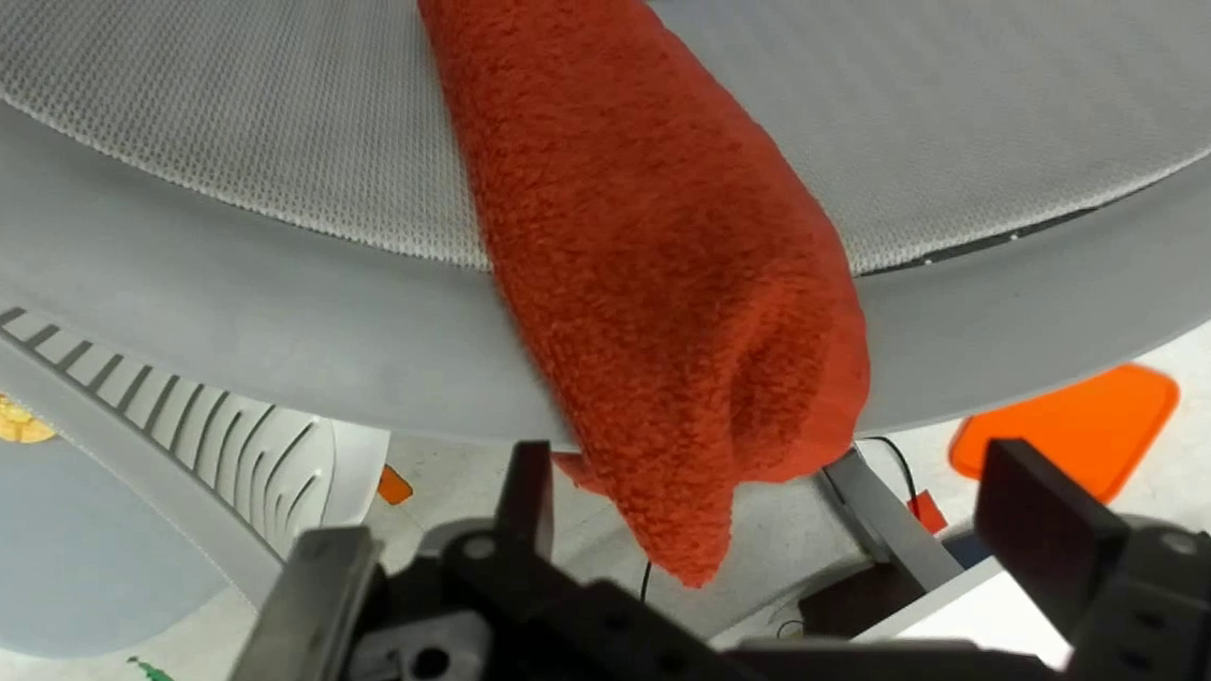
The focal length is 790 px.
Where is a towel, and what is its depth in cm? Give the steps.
Location: (652, 236)
Opposite edges: (510, 311), (813, 198)
Size in pixels = sqrt((813 - 510)**2 + (311 - 198)**2) = 323 px
Actual size ~ 9.1 cm
Depth = focal length * actual size / size in pixels = 790 * 9.1 / 323 = 22.3 cm
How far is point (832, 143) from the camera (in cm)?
27.0
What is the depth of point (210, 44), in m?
0.231
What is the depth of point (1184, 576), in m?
0.115
